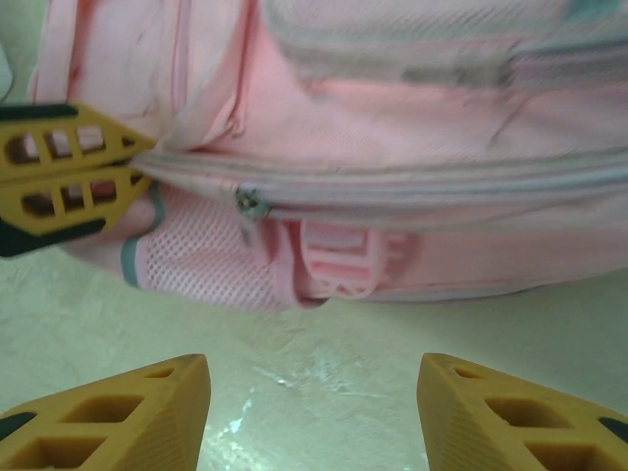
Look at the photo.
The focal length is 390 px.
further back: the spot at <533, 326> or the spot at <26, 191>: the spot at <533, 326>
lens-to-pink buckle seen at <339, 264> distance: 14.9 centimeters
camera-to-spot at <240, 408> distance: 20.4 centimeters
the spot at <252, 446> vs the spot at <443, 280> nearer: the spot at <443, 280>
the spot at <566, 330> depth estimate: 15.9 centimeters
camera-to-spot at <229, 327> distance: 21.9 centimeters
